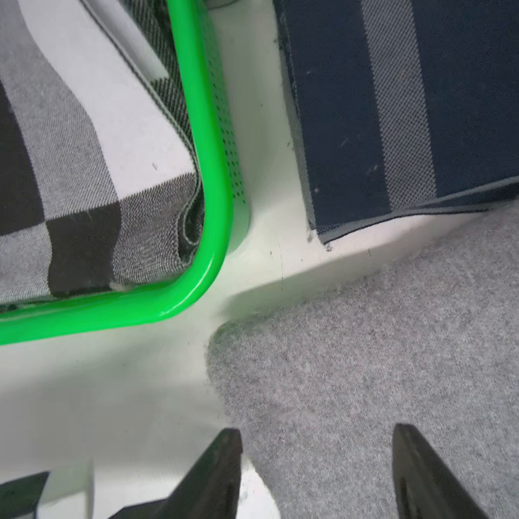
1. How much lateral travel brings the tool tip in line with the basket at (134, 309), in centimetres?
8.8 centimetres left.
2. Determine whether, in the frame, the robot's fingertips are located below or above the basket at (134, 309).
Below.
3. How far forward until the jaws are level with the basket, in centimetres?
~7.3 centimetres.
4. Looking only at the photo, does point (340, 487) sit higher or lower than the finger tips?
Lower.
